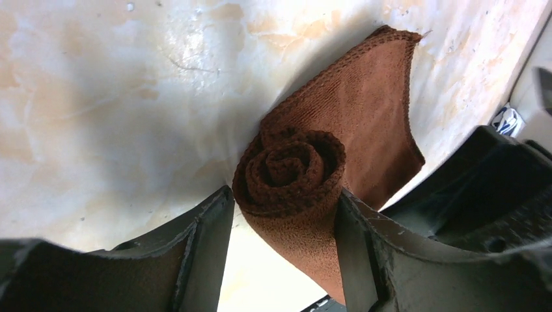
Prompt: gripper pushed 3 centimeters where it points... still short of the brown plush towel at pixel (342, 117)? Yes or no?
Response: Yes.

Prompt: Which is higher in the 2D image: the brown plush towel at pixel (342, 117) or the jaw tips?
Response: The brown plush towel at pixel (342, 117).

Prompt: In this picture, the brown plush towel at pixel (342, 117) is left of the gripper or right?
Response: Right.

